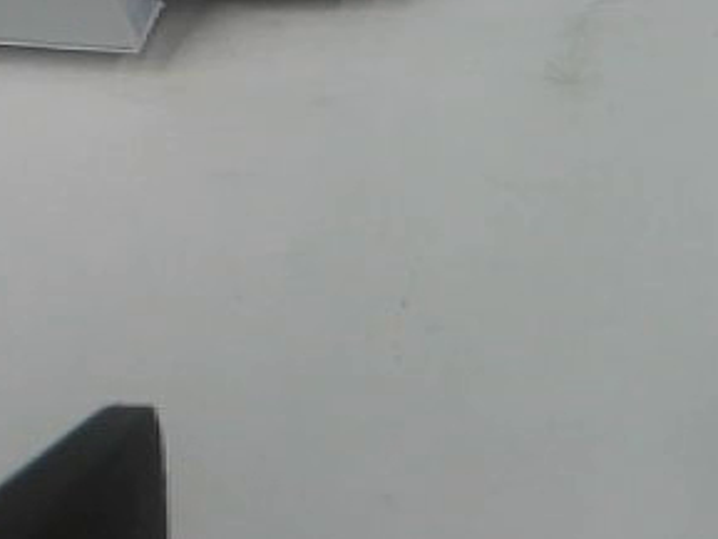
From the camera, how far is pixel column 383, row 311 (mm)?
The z-distance from the camera to pixel column 383, row 311 is 447 mm.
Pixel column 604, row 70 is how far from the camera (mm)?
Measured from the camera, pixel column 604, row 70 is 499 mm away.
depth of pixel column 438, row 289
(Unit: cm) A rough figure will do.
Relative to the camera, pixel column 438, row 289 sits at a depth of 45 cm.
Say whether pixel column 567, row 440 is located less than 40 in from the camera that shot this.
yes
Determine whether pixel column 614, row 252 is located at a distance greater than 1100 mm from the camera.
no
